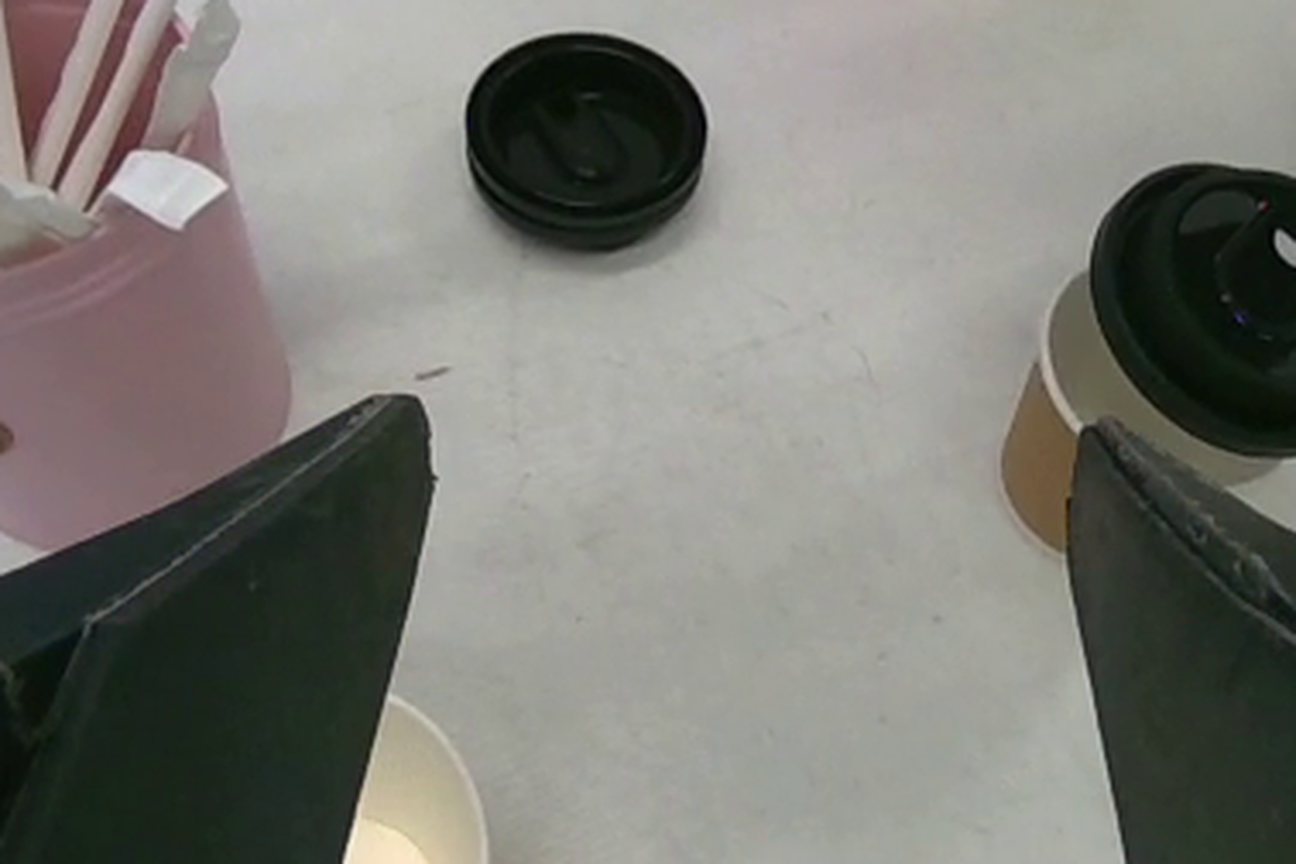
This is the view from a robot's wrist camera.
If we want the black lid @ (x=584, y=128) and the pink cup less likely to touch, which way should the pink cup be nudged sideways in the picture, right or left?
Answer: left
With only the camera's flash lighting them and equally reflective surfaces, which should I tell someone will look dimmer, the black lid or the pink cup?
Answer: the black lid
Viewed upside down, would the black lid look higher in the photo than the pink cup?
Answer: no
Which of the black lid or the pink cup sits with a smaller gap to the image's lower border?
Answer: the pink cup
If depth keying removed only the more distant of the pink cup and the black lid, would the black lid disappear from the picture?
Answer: yes
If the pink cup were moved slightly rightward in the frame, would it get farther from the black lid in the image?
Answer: no
